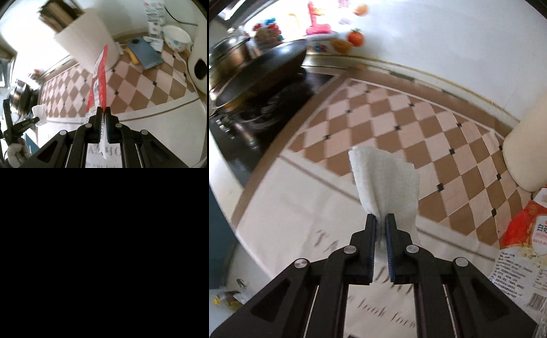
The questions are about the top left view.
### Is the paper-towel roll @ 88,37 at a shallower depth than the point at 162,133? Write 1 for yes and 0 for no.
0

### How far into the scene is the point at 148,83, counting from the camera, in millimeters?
219 mm or so.

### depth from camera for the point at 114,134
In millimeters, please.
About 66 mm from the camera.

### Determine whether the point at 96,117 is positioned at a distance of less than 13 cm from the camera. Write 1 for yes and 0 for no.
1

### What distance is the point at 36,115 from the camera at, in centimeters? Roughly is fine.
Roughly 23 cm from the viewpoint.

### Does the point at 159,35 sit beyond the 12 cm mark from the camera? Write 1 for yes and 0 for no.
1

